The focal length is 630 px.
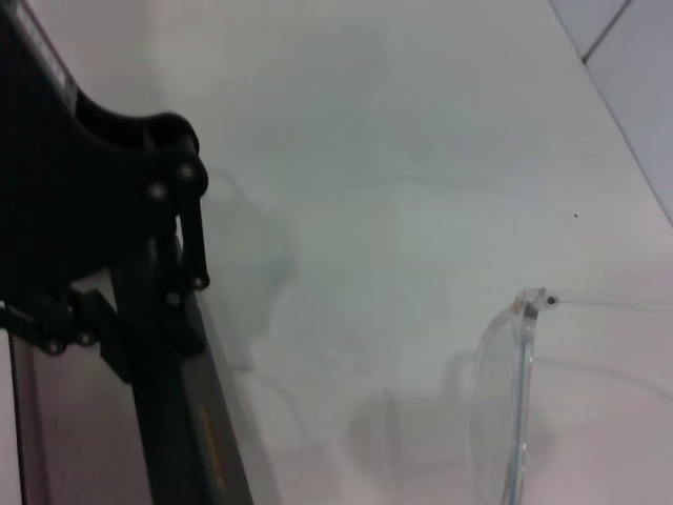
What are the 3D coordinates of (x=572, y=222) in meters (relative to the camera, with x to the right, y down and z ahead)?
(0.162, -0.023, 0.453)

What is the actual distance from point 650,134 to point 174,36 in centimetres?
34.7

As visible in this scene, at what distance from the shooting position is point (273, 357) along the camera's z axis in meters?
0.346

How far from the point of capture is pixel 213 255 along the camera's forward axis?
1.197 feet

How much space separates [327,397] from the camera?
0.345 metres

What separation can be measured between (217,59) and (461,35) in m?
0.200

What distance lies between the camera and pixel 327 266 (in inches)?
15.02

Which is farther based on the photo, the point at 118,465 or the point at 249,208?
the point at 249,208

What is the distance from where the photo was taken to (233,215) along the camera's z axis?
0.380 metres

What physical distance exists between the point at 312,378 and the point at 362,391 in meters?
0.029

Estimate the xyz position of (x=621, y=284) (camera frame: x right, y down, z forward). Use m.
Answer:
(0.190, 0.020, 0.438)

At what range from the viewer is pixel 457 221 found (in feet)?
1.395

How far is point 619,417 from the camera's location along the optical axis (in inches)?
15.33

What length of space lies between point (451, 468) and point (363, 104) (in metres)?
0.248

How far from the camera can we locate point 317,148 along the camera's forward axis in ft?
1.379

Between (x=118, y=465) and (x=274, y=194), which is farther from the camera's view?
(x=274, y=194)

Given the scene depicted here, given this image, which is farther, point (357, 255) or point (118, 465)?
point (357, 255)

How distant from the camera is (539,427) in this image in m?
0.371

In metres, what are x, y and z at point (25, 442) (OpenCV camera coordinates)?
(-0.143, 0.084, 0.289)

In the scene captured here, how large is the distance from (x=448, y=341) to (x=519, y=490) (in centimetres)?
8.9

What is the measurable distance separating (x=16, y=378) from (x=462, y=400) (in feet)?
0.759
